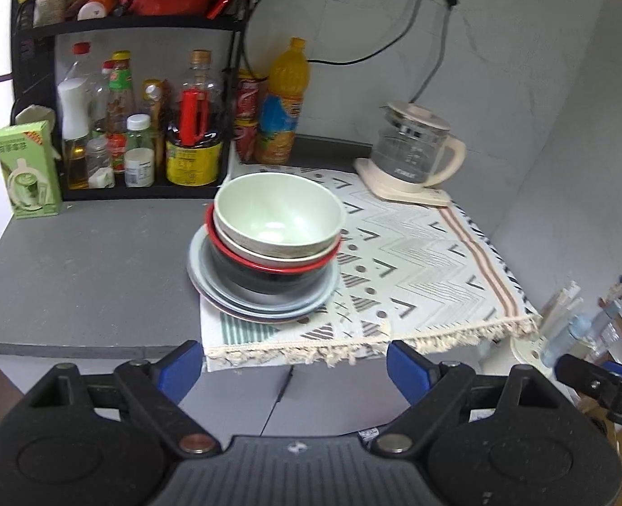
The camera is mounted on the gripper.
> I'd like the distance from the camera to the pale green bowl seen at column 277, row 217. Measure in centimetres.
43.4 centimetres.
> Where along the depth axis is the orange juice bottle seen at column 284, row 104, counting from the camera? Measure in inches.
23.5 inches.
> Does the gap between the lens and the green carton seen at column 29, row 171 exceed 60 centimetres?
No.
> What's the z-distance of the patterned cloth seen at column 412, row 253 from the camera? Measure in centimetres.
58.4 centimetres.
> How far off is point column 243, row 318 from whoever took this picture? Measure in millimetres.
361 millimetres.
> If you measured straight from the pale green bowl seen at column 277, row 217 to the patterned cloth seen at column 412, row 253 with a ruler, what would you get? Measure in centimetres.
27.5 centimetres.
